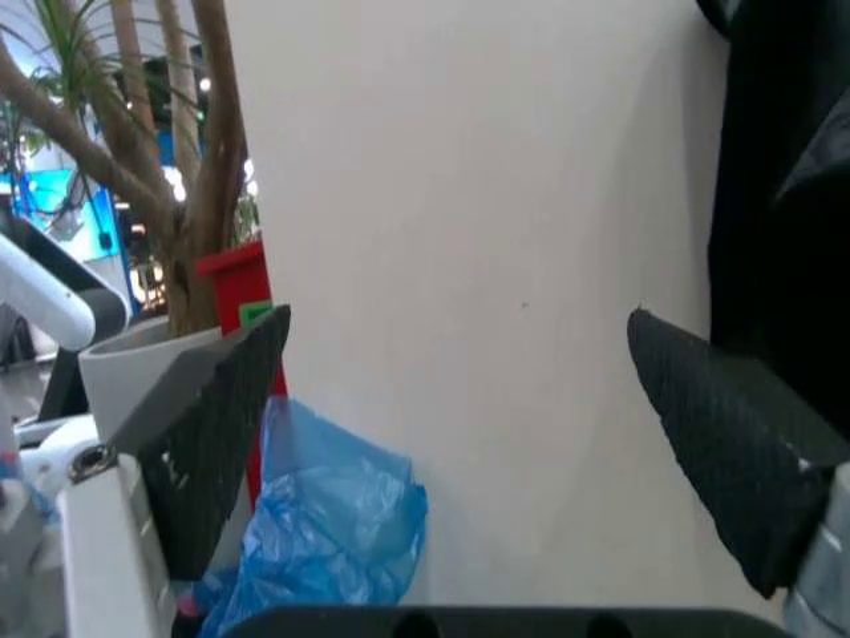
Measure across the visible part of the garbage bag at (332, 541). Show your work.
Physical size ≈ 17.0 cm
Opposite edges: (253, 519), (415, 566)
Size in the image = √((415 − 253)² + (566 − 519)²) = 169 px
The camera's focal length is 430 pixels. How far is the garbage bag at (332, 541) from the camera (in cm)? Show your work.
Distance = focal length × physical size ÷ size in the image = 430 × 17.0 ÷ 169 = 43.3 cm
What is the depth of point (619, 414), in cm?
43.8
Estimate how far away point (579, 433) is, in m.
0.448
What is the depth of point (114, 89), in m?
0.783
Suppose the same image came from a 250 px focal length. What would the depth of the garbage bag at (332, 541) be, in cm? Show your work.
Distance = focal length × physical size ÷ size in the image = 250 × 17.0 ÷ 169 = 25.1 cm
